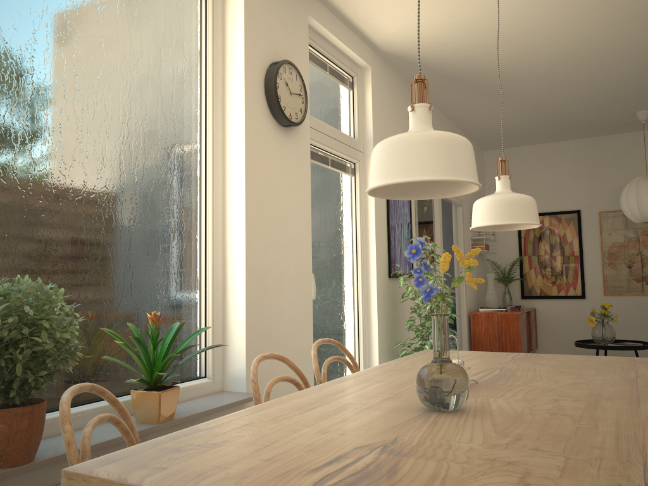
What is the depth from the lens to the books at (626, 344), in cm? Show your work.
Opposite edges: (608, 344), (644, 344)
Real span across the line of sight ≈ 38.1 cm
Span in the image = 644 − 608 = 36 px
Focal length ≈ 560 px
Depth = focal length × real span ÷ span in the image = 560 × 38.1 ÷ 36 = 592.7 cm
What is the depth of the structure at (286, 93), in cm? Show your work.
Opposite edges: (279, 61), (293, 126)
Real span across the line of sight ≈ 37.9 cm
Span in the image = √((293 − 279)² + (126 − 61)²) = 66 px
Depth = focal length × real span ÷ span in the image = 560 × 37.9 ÷ 66 = 321.6 cm
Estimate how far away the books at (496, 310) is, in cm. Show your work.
Opposite edges: (478, 310), (509, 310)
Real span across the line of sight ≈ 35.6 cm
Span in the image = 509 − 478 = 31 px
Depth = focal length × real span ÷ span in the image = 560 × 35.6 ÷ 31 = 643.1 cm
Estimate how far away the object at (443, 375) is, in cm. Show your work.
Opposite edges: (453, 245), (441, 410)
Real span across the line of sight ≈ 37.6 cm
Span in the image = √((453 − 441)² + (410 − 245)²) = 165 px
Depth = focal length × real span ÷ span in the image = 560 × 37.6 ÷ 165 = 127.6 cm
